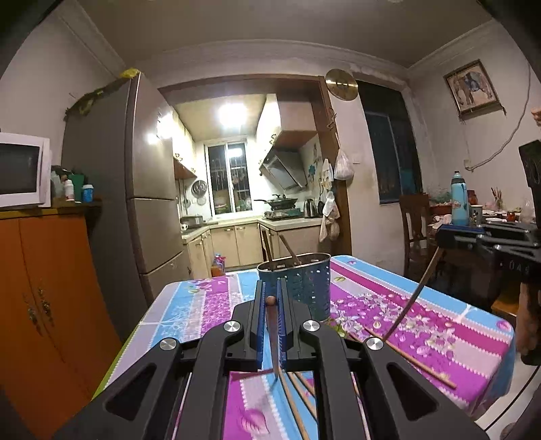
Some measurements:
Q1. Can you tell if pixel column 221, row 257 is more than 7m away from the camera?
A1. No.

Q2. Can you measure pixel column 392, row 160 to pixel column 298, row 222 (m)? A rough figure will do.
A2. 1.2m.

Q3. Say the depth of pixel column 392, row 160. Measure in m. A rough figure will do.
A3. 1.8m.

Q4. Which object has the greater depth, pixel column 298, row 222 or pixel column 194, row 346?
A4. Pixel column 298, row 222.

Q5. depth from camera for pixel column 119, row 197
Measure in m. A rough figure will do.
A5. 0.8m.

